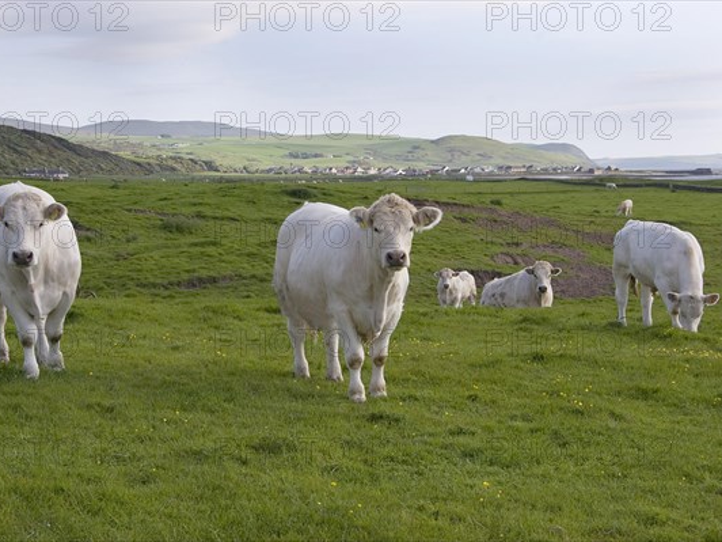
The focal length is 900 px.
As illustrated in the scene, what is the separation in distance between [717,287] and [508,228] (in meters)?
11.6

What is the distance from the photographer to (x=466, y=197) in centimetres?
5297

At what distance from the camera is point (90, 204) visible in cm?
4048

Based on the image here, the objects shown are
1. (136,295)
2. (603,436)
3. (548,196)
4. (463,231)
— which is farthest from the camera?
(548,196)

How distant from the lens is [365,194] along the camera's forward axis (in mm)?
51573

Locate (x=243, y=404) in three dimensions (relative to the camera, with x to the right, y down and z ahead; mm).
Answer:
(-1555, 1761, 11884)

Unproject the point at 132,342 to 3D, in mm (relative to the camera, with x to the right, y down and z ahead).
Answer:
(-4312, 1356, 16890)

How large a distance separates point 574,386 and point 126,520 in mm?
8262

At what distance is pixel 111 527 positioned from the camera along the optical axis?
25.3 feet

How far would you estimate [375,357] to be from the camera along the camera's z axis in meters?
12.7

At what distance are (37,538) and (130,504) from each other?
3.14 ft

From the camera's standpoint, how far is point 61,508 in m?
7.99

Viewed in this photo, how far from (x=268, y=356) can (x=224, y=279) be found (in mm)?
13276

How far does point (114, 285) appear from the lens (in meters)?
27.5

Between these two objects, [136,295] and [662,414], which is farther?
[136,295]

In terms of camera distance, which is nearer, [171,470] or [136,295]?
[171,470]

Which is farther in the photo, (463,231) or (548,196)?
(548,196)

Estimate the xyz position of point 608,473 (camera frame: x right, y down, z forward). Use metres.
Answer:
(2.73, 2.23, 9.96)

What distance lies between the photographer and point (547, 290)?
2685 centimetres

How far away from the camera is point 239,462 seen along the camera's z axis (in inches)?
375

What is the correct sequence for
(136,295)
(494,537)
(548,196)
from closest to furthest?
(494,537), (136,295), (548,196)

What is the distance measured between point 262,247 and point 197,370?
19409 millimetres

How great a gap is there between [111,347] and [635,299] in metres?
18.8
